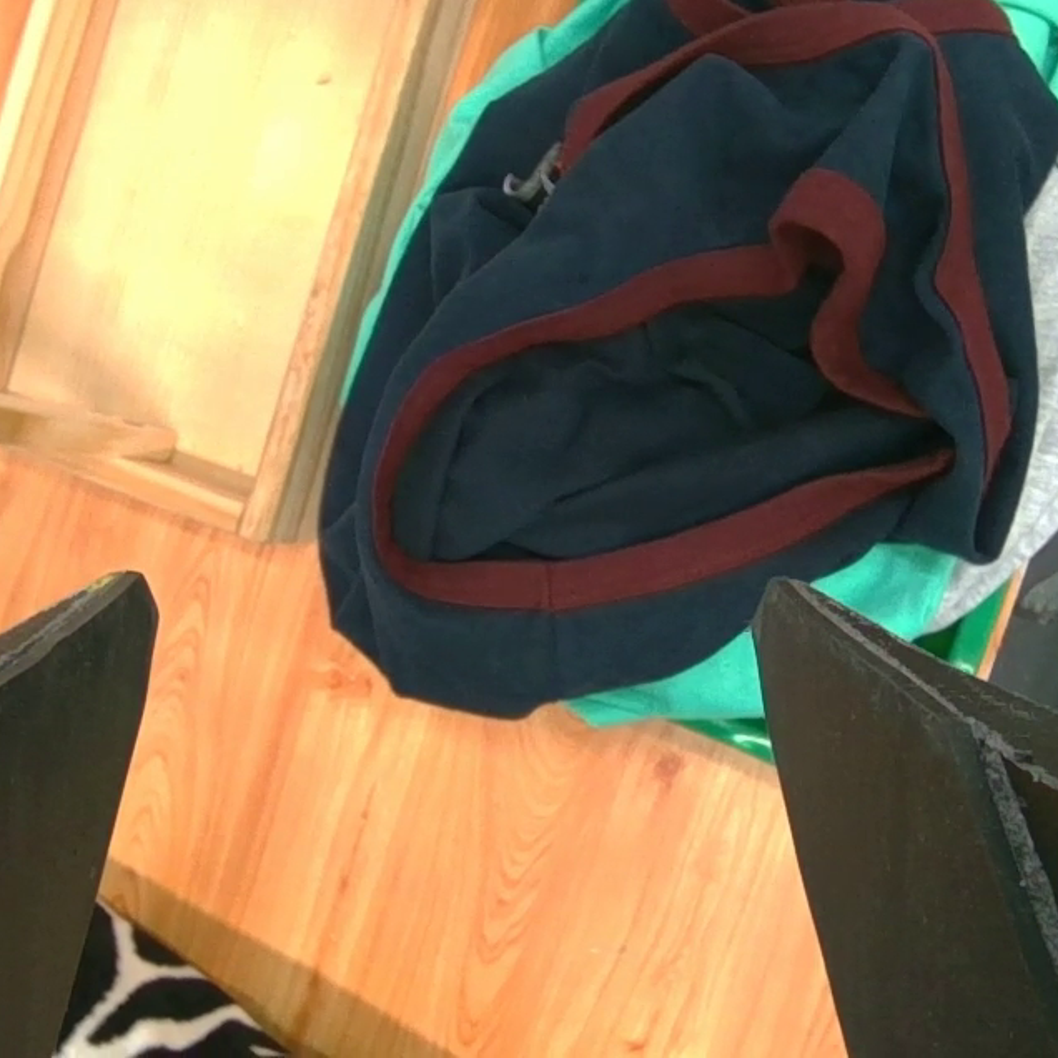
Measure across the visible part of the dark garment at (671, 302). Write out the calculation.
Physical span: about 27.4 cm
Opposite edges: (342, 424), (1053, 161)
Apparent span = sqrt((1053 - 342)^2 + (424 - 161)^2) = 758 px
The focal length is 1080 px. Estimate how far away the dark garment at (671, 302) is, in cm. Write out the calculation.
Distance from the camera = focal length * physical span / apparent span = 1080 * 27.4 / 758 = 39.0 cm
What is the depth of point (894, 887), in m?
0.103
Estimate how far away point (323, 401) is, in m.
0.541
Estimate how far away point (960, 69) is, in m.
0.320
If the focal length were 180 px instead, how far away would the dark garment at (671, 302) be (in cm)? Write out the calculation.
Distance from the camera = focal length * physical span / apparent span = 180 * 27.4 / 758 = 6.5 cm
